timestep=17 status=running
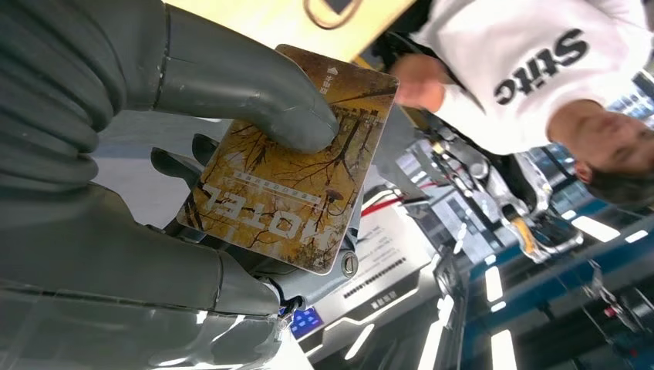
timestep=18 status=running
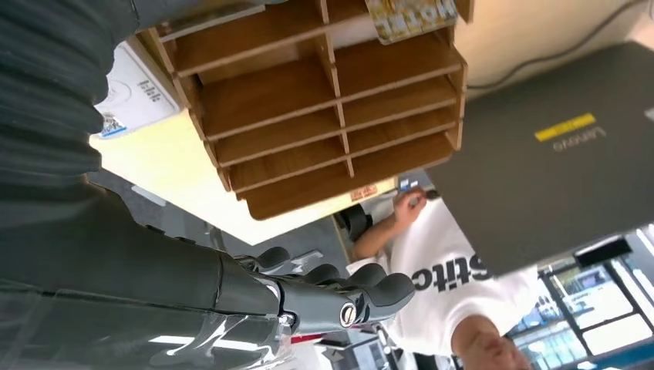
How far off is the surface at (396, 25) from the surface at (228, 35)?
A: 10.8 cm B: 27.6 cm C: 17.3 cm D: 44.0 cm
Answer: A
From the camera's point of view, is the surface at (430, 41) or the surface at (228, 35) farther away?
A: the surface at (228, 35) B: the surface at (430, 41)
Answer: B
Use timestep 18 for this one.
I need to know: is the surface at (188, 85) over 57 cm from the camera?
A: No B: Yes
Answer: A
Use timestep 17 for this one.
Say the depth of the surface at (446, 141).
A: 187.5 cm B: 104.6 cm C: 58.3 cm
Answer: A
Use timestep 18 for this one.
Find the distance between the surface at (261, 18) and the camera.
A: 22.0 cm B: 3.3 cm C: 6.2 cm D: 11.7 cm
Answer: A
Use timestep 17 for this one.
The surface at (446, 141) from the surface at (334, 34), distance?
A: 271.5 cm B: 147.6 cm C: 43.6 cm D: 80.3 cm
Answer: B
